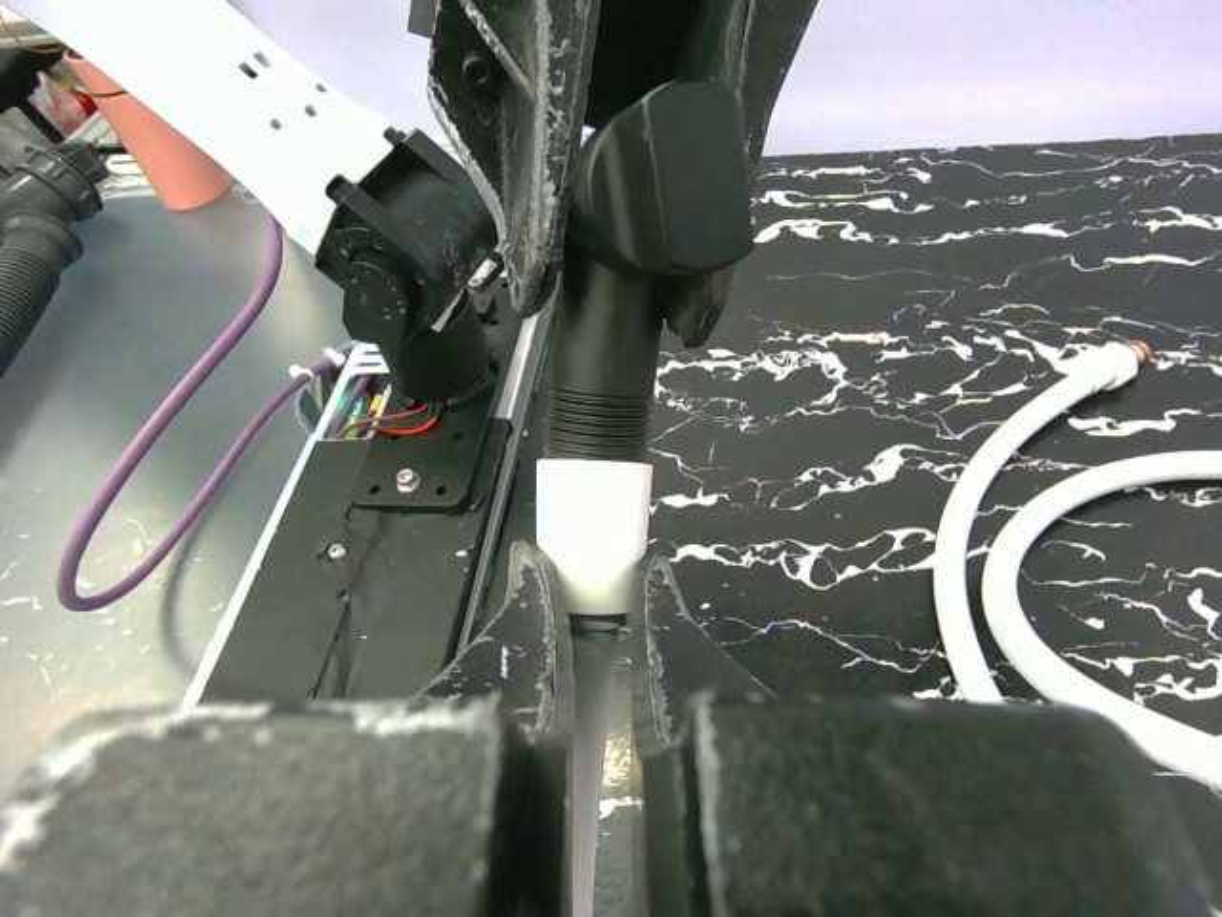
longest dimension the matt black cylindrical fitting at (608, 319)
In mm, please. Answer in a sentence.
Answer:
I'd guess 32 millimetres.
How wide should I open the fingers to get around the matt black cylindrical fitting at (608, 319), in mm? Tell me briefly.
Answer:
Around 19 millimetres, I'd say.
